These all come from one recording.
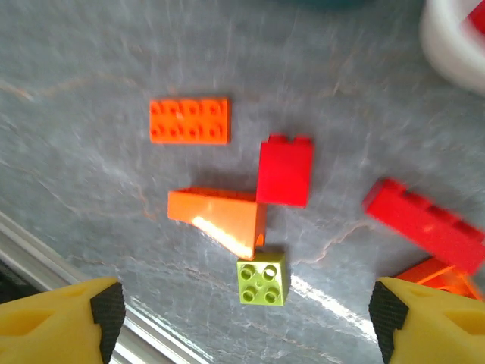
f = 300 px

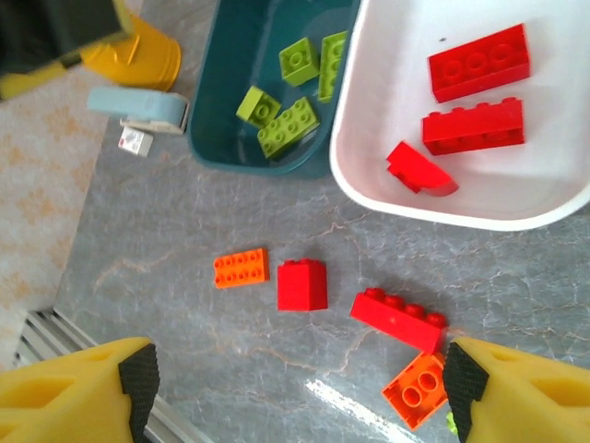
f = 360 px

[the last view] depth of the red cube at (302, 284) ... 296 mm.
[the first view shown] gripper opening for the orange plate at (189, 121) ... 33 mm.
